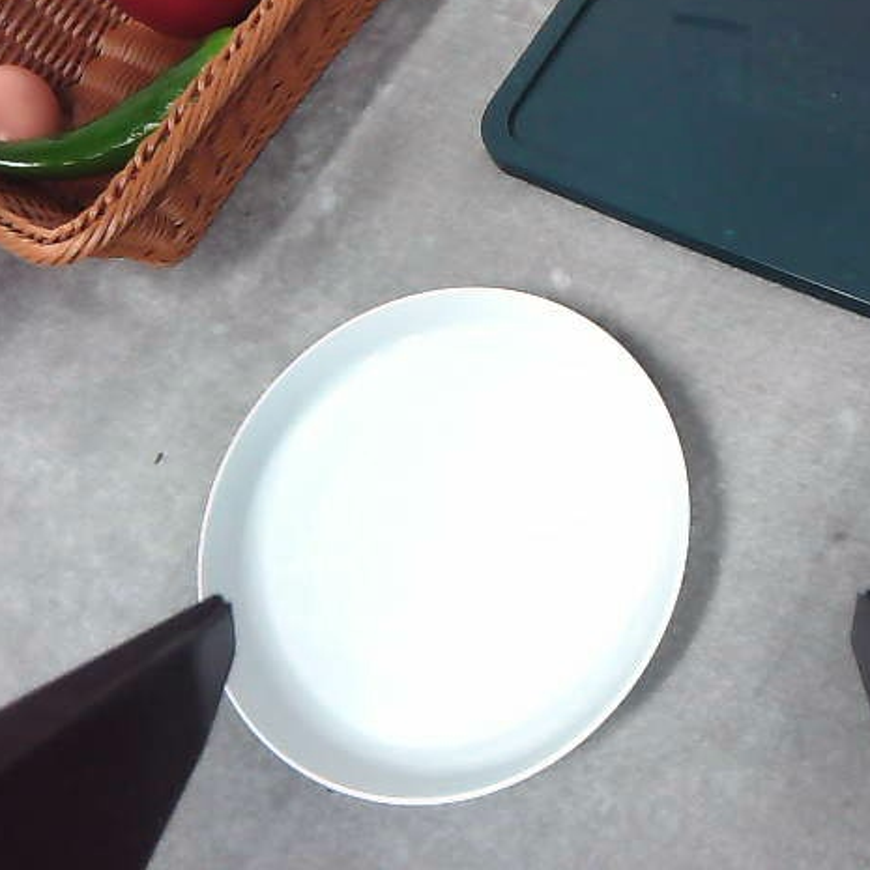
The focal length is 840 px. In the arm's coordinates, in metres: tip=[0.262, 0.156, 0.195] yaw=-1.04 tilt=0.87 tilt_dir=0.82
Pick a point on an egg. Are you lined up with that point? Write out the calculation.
Egg: at (10, 103)
Going straight down, the gripper lands at: (709, 735)
Gap right in the image ≈ -0.310 m
Gap up in the image ≈ 0.290 m
Image right, in the arm's axes = (cos(yaw), sin(yaw)) = (cos(-1.04), sin(-1.04)) = (0.506, -0.862)
Image up, in the arm's axes = (-sin(yaw), cos(yaw)) = (0.862, 0.506)
Move = gap right · image right + gap up · image up = -0.310 · (0.506, -0.862) + 0.290 · (0.862, 0.506) = (0.093, 0.414) m
Target = tip + move = (0.262, 0.156) + (0.093, 0.414) = (0.355, 0.570) m
Length of the move = √(0.093² + 0.414²) = 0.424 m
Lined up (within 0.02 m)? 0.424 ≥ 0.02, so no
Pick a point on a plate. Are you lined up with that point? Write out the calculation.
Plate: at (444, 543)
Going straight down, the gripper lands at: (709, 735)
Gap right in the image ≈ -0.091 m
Gap up in the image ≈ 0.066 m
Image right, in the arm's axes = (cos(yaw), sin(yaw)) = (cos(-1.04), sin(-1.04)) = (0.506, -0.862)
Image up, in the arm's axes = (-sin(yaw), cos(yaw)) = (0.862, 0.506)
Move = gap right · image right + gap up · image up = -0.091 · (0.506, -0.862) + 0.066 · (0.862, 0.506) = (0.011, 0.112) m
Target = tip + move = (0.262, 0.156) + (0.011, 0.112) = (0.273, 0.268) m
Length of the move = √(0.011² + 0.112²) = 0.113 m
Lined up (within 0.02 m)? 0.113 ≥ 0.02, so no
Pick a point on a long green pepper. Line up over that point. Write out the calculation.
Long green pepper: at (88, 141)
Going straight down, the gripper lands at: (709, 735)
Gap right in the image ≈ -0.263 m
Gap up in the image ≈ 0.262 m
Image right, in the arm's axes = (cos(yaw), sin(yaw)) = (cos(-1.04), sin(-1.04)) = (0.506, -0.862)
Image up, in the arm's axes = (-sin(yaw), cos(yaw)) = (0.862, 0.506)
Move = gap right · image right + gap up · image up = -0.263 · (0.506, -0.862) + 0.262 · (0.862, 0.506) = (0.093, 0.359) m
Target = tip + move = (0.262, 0.156) + (0.093, 0.359) = (0.355, 0.515) m
Length of the move = √(0.093² + 0.359²) = 0.371 m
Lined up before moving (within 0.02 m)? 0.371 ≥ 0.02, so no
